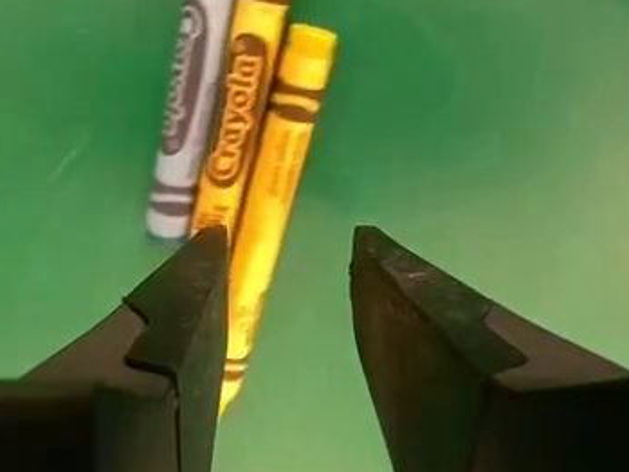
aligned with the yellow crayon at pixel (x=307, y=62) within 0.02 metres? no
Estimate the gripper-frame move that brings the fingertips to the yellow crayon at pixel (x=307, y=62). right 0.001 metres, then up 0.035 metres, then forward 0.008 metres
